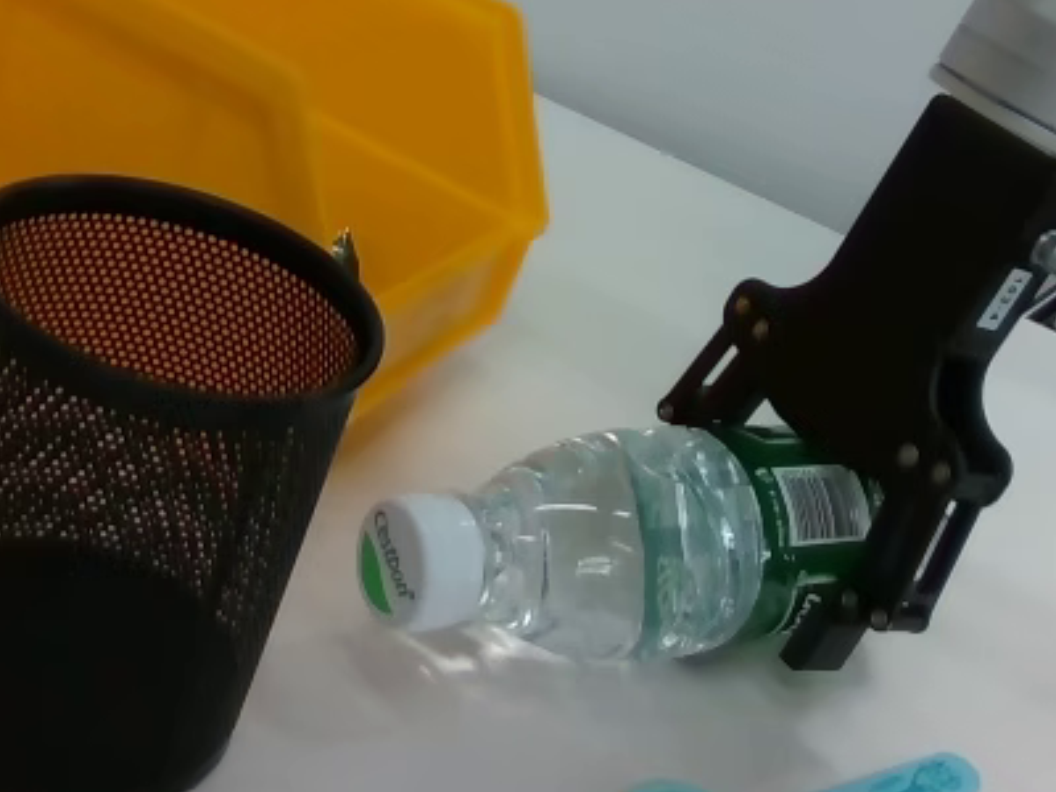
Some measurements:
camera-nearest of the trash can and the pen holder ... The pen holder.
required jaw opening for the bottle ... 2 inches.
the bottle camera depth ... 16 inches.
